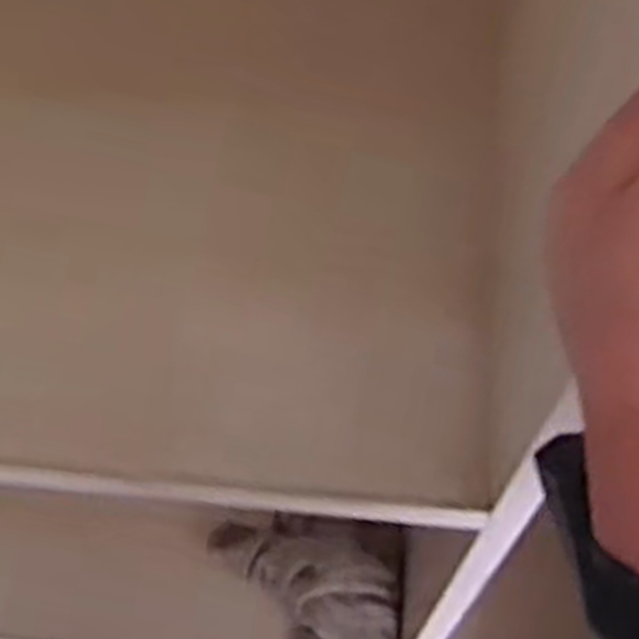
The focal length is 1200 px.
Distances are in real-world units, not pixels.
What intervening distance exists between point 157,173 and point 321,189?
3.92 inches

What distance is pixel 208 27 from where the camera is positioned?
2.467ft

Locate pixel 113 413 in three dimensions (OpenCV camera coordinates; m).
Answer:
(-0.117, 0.053, 0.671)

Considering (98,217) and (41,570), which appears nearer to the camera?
(98,217)

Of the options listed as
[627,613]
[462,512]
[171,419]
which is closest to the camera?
[627,613]

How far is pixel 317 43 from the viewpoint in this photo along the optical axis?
752 mm

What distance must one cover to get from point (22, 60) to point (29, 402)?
0.21 meters

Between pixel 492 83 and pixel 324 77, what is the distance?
0.10 meters

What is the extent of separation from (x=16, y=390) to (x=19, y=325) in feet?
0.13

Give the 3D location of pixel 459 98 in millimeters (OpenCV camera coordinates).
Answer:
(81, -129, 728)

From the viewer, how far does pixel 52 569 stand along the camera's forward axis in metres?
1.14

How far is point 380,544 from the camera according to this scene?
1.00 m

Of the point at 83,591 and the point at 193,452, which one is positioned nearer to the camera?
the point at 193,452

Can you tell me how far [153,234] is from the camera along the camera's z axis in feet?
2.38

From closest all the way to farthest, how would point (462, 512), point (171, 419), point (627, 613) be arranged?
point (627, 613), point (462, 512), point (171, 419)

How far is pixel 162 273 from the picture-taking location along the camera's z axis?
718 millimetres

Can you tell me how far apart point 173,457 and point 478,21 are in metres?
0.32

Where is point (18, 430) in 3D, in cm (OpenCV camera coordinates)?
(-16.9, 6.2, 65.8)

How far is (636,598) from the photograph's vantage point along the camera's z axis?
369mm

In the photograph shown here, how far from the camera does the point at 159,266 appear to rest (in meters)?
0.72

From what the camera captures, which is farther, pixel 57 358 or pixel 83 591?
pixel 83 591

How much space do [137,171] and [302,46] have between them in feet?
0.42

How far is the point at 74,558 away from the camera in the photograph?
1142 mm
